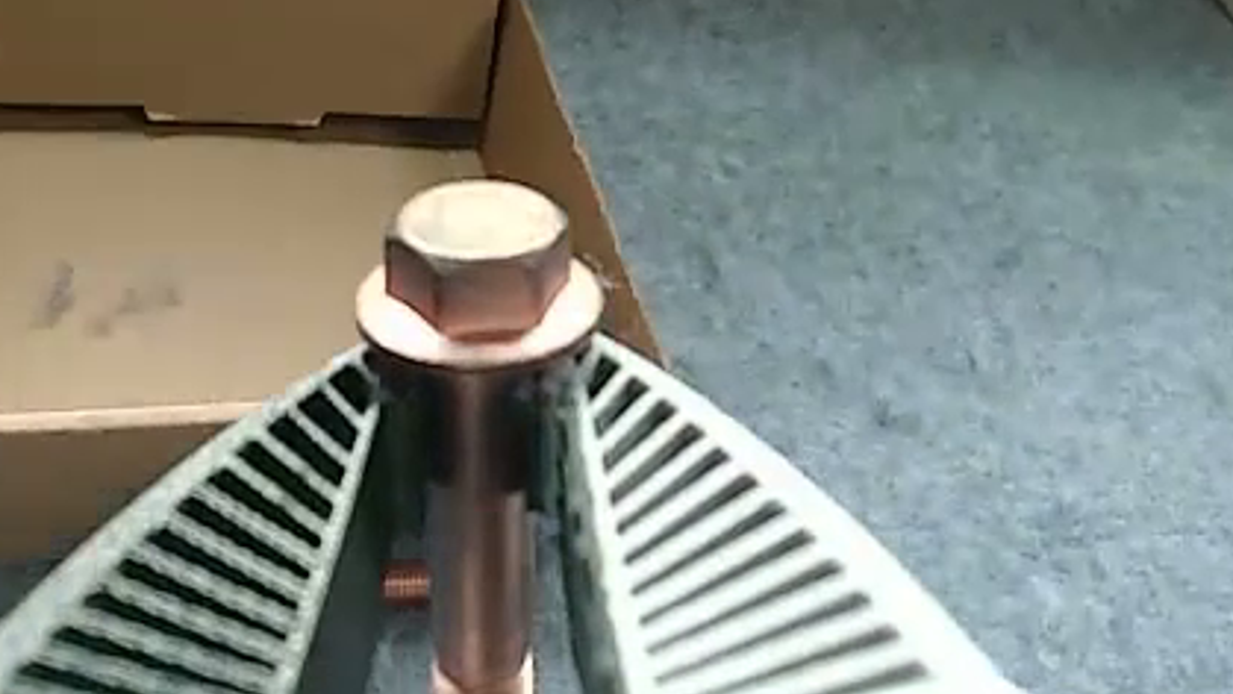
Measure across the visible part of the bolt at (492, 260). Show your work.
Actual size: about 1.6 cm
Edges: (386, 260), (572, 260)
Apparent size = 572 - 386 = 186 px
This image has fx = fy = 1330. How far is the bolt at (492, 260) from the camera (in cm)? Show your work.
Distance from the camera = focal length * actual size / apparent size = 1330 * 1.6 / 186 = 11.4 cm
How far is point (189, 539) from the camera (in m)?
0.100
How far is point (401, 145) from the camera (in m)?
0.396
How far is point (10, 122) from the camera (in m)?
0.357
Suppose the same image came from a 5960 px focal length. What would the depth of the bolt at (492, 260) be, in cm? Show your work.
Distance from the camera = focal length * actual size / apparent size = 5960 * 1.6 / 186 = 51.3 cm
